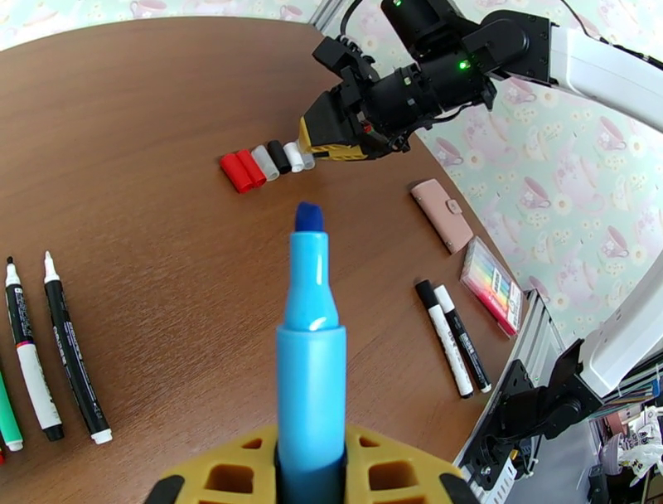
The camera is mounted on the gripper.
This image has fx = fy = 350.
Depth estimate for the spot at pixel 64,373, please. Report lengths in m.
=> around 0.175 meters
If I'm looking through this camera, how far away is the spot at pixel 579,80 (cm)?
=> around 16.8 centimeters
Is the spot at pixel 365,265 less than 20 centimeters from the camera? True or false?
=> false
